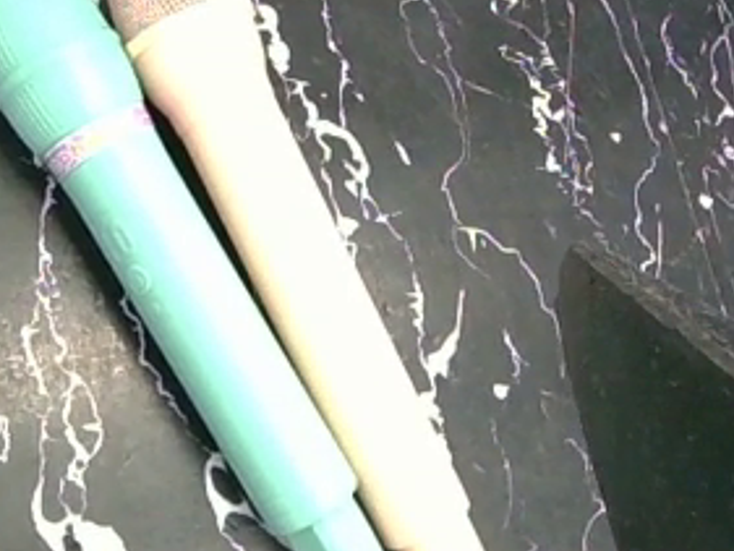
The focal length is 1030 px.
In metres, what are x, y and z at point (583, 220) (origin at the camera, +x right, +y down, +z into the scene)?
(0.087, -0.023, 0.424)

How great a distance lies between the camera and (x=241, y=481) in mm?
328

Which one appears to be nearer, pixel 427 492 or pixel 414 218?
pixel 427 492

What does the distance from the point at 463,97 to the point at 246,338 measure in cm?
15.1

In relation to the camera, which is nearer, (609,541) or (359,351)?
(359,351)

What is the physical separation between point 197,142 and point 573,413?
0.578 feet

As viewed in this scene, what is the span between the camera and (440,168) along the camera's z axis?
402 mm

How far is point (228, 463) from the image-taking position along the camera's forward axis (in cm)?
32.9

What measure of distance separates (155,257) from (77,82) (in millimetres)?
59

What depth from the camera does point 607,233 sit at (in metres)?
0.427

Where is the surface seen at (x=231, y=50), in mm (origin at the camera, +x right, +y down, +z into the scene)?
(-45, -74, 329)

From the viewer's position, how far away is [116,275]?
323 mm

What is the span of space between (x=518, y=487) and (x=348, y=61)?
0.170 meters

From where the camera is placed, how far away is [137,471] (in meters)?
0.329

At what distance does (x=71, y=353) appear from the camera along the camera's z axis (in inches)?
12.92

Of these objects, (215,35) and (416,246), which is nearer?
(215,35)

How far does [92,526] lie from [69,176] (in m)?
0.108

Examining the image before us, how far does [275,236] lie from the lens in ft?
1.093

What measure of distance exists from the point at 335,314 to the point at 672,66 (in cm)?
22.2

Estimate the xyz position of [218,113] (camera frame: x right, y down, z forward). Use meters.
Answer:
(-0.049, -0.053, 0.329)

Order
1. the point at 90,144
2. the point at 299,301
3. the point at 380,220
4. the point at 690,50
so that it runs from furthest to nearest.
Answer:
the point at 690,50 > the point at 380,220 > the point at 299,301 > the point at 90,144

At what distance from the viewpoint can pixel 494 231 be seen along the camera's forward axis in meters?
0.405

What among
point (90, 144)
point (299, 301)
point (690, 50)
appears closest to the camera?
point (90, 144)
